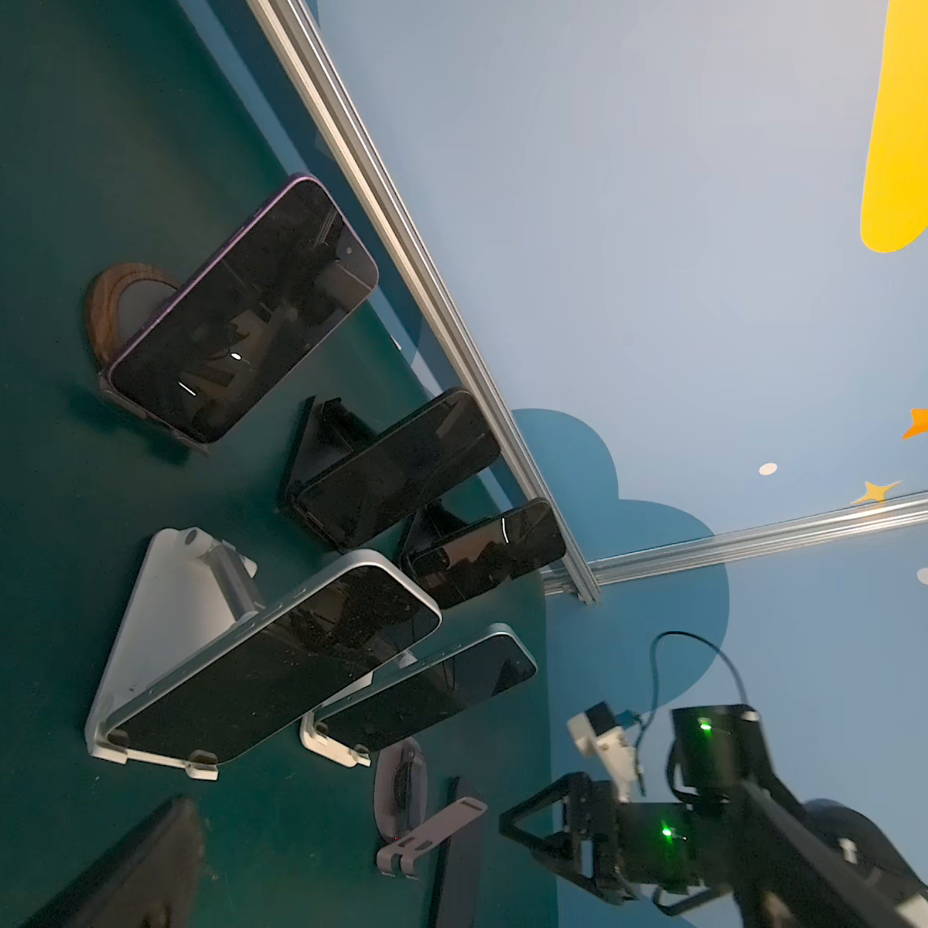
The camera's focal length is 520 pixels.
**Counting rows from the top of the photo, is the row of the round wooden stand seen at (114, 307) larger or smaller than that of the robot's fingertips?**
smaller

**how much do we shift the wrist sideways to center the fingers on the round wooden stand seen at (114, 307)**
left by 18.7 cm

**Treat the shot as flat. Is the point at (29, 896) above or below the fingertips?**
below

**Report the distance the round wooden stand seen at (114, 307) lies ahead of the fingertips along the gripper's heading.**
22.9 cm

